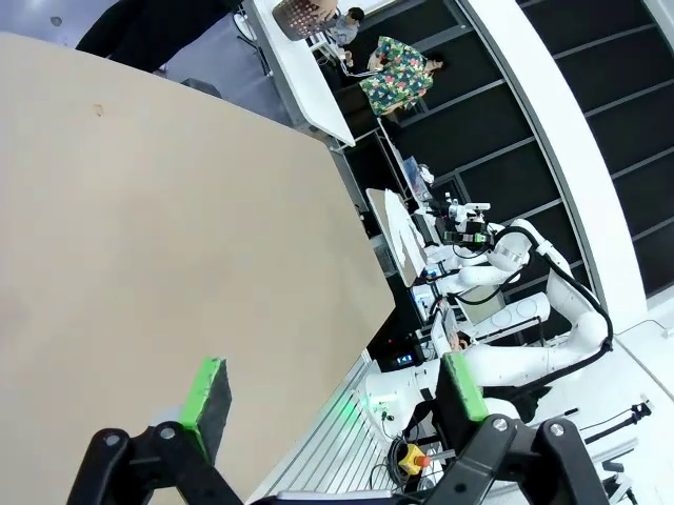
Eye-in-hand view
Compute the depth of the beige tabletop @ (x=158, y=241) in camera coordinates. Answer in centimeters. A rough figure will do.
42

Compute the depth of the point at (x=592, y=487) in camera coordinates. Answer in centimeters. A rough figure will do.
7

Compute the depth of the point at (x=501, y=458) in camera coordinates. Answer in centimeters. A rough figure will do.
9

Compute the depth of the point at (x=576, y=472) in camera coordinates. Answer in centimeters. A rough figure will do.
7

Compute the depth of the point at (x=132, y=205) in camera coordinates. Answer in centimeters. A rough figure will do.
39

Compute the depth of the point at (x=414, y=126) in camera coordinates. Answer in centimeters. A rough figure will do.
494

